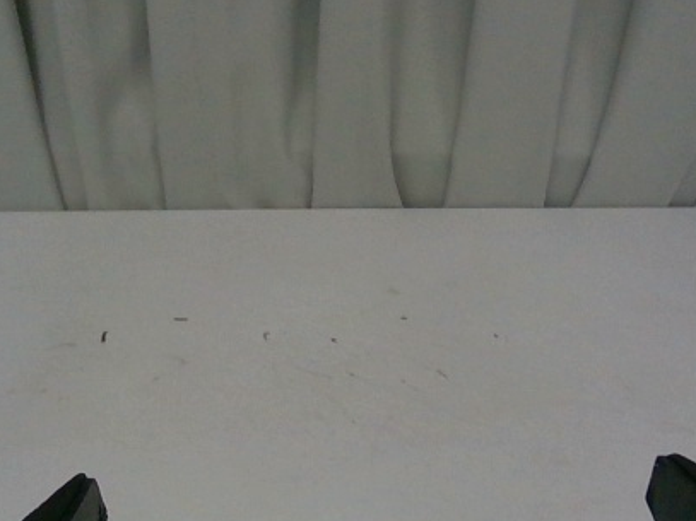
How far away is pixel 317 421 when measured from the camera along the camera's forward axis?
1.393ft

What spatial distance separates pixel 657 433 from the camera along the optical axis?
0.430m

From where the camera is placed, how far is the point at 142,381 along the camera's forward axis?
1.488 feet

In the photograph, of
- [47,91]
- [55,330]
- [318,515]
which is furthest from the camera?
[47,91]

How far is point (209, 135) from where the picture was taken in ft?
2.090

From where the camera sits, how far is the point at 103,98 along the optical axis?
618mm

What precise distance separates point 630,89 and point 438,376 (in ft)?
1.143

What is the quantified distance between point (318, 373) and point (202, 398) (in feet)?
0.272

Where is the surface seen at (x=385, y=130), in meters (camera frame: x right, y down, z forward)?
(0.033, -0.118, 0.643)

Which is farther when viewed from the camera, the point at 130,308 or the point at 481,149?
the point at 481,149

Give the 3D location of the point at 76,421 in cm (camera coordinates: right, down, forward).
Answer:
(-17.3, 10.2, 41.3)

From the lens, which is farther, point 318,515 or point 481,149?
point 481,149

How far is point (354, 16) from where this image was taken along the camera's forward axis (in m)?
0.595

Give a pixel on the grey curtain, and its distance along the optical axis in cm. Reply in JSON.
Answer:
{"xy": [293, 60], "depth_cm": 62.0}

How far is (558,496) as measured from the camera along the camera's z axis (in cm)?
37.8

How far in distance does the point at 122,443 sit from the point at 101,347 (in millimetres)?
113

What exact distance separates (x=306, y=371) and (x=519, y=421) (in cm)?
14.4

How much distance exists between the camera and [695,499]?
0.300 ft
